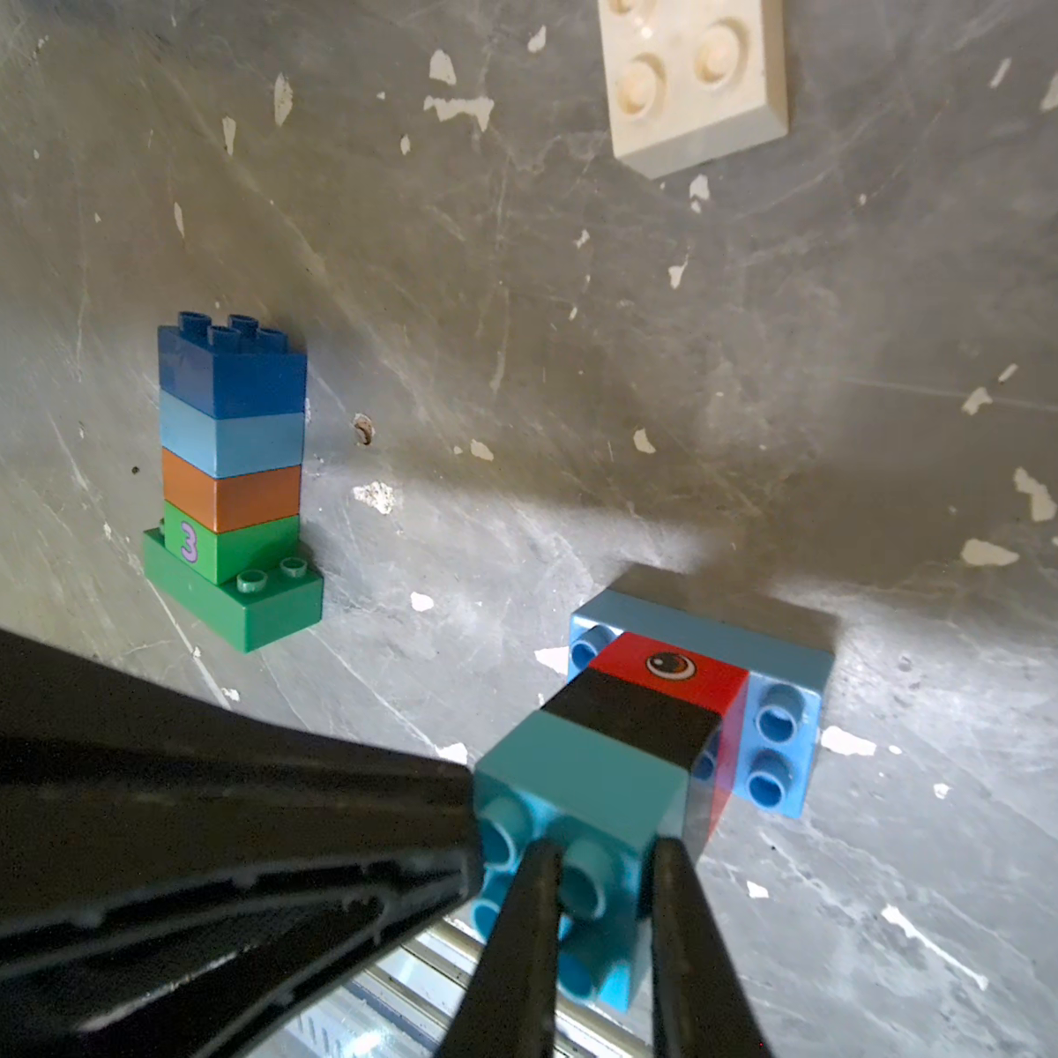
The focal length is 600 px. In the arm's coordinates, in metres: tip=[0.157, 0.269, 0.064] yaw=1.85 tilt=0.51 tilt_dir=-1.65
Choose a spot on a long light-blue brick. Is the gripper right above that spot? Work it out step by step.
Long light-blue brick: at (782, 724)
Going straight down, the gripper lands at: (597, 871)
Error right in the picture ≈ 0.019 m
Error up in the picture ≈ 0.004 m
Picture right, in the arm's axes = (cos(yaw), sin(yaw)) = (cos(1.85), sin(1.85)) = (-0.276, 0.961)
Picture up, in the arm's axes = (-sin(yaw), cos(yaw)) = (-0.961, -0.276)
Move = error right · picture right + error up · picture up = 0.019 · (-0.276, 0.961) + 0.004 · (-0.961, -0.276) = (-0.009, 0.017) m
Target = tip + move = (0.157, 0.269) + (-0.009, 0.017) = (0.148, 0.286) m
Distance to move = √((-0.009)² + 0.017²) = 0.019 m
Lined up (within 0.02 m)? 0.019 < 0.02, so yes
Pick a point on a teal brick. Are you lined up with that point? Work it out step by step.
Teal brick: at (581, 779)
Going straight down, the gripper lands at: (597, 871)
Error right in the picture ≈ -0.003 m
Error up in the picture ≈ 0.015 m
Picture right, in the arm's axes = (cos(yaw), sin(yaw)) = (cos(1.85), sin(1.85)) = (-0.276, 0.961)
Picture up, in the arm's axes = (-sin(yaw), cos(yaw)) = (-0.961, -0.276)
Move = error right · picture right + error up · picture up = -0.003 · (-0.276, 0.961) + 0.015 · (-0.961, -0.276) = (-0.014, -0.007) m
Target = tip + move = (0.157, 0.269) + (-0.014, -0.007) = (0.143, 0.262) m
Distance to move = √((-0.014)² + (-0.007)²) = 0.016 m
Lined up (within 0.02 m)? 0.016 < 0.02, so yes
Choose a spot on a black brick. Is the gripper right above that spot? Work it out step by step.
Black brick: at (635, 724)
Going straight down, the gripper lands at: (597, 871)
Error right in the picture ≈ -0.002 m
Error up in the picture ≈ 0.015 m
Picture right, in the arm's axes = (cos(yaw), sin(yaw)) = (cos(1.85), sin(1.85)) = (-0.276, 0.961)
Picture up, in the arm's axes = (-sin(yaw), cos(yaw)) = (-0.961, -0.276)
Move = error right · picture right + error up · picture up = -0.002 · (-0.276, 0.961) + 0.015 · (-0.961, -0.276) = (-0.014, -0.006) m
Target = tip + move = (0.157, 0.269) + (-0.014, -0.006) = (0.143, 0.263) m
Distance to move = √((-0.014)² + (-0.006)²) = 0.015 m
Lined up (within 0.02 m)? 0.015 < 0.02, so yes
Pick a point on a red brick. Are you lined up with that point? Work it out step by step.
Red brick: at (662, 668)
Going straight down, the gripper lands at: (597, 871)
Error right in the picture ≈ -0.004 m
Error up in the picture ≈ 0.016 m
Picture right, in the arm's axes = (cos(yaw), sin(yaw)) = (cos(1.85), sin(1.85)) = (-0.276, 0.961)
Picture up, in the arm's axes = (-sin(yaw), cos(yaw)) = (-0.961, -0.276)
Move = error right · picture right + error up · picture up = -0.004 · (-0.276, 0.961) + 0.016 · (-0.961, -0.276) = (-0.014, -0.008) m
Target = tip + move = (0.157, 0.269) + (-0.014, -0.008) = (0.143, 0.261) m
Distance to move = √((-0.014)² + (-0.008)²) = 0.016 m
Lined up (within 0.02 m)? 0.016 < 0.02, so yes
